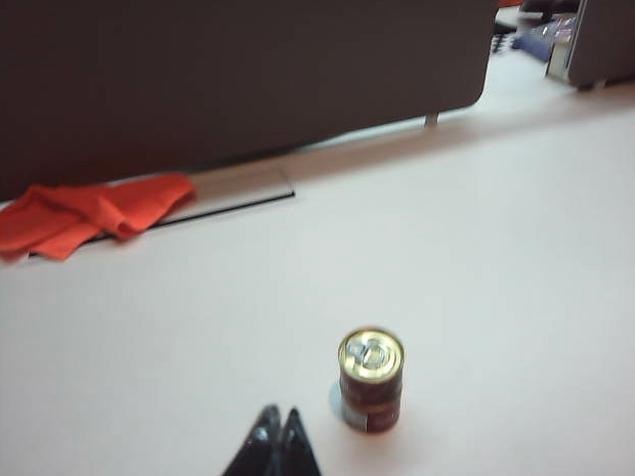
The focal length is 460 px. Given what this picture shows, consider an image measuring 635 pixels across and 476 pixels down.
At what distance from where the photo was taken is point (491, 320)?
19.42 inches

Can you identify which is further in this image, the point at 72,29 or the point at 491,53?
the point at 491,53

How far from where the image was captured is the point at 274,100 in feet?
2.440

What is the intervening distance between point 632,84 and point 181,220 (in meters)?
0.983

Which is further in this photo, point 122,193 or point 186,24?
point 122,193

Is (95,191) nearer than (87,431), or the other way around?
(87,431)

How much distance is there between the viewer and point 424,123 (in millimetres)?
901

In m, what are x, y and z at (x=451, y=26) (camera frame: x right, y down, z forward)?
(0.220, -0.349, 0.765)

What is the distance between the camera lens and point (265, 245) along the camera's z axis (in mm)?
624

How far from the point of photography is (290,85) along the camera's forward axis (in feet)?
2.417

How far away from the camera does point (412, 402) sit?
16.58 inches

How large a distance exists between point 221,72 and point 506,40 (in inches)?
37.70

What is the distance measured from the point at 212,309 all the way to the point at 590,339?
0.401m

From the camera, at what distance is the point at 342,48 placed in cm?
72.6

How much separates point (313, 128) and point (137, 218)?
1.062ft

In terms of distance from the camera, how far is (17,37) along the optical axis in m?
0.581

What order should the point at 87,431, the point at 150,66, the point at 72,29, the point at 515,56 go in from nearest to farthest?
the point at 87,431
the point at 72,29
the point at 150,66
the point at 515,56

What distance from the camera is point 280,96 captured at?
2.435ft

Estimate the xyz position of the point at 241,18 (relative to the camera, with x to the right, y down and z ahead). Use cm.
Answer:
(-10.6, -30.4, 65.2)

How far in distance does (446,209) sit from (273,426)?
0.396 metres

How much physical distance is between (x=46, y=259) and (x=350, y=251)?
0.403 metres

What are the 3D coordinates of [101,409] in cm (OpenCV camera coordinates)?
(-20.0, 16.0, 43.8)

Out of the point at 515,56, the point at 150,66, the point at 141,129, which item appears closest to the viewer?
the point at 150,66
